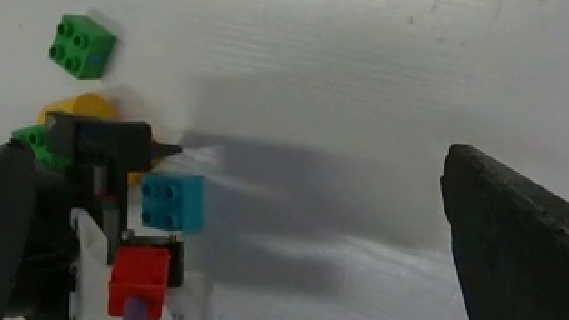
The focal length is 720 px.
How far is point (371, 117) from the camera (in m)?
0.36
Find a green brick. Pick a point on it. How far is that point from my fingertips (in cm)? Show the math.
Where the fingertips would meet: at (236, 159), depth ~ 14.9 cm
Green brick: at (86, 44), depth ~ 44.2 cm
Forward = object depth - fingertip depth = 44.2 - 14.9 = 29.3 cm
Right of the fingertips ~ -10.3 cm
Down from the fingertips ~ -3.5 cm
Distance = sqrt(forward**2 + right**2 + down**2) = sqrt(29.3**2 + (-10.3)**2 + (-3.5)**2) = 31.3 cm
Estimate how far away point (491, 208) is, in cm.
11.7
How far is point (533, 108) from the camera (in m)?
0.32
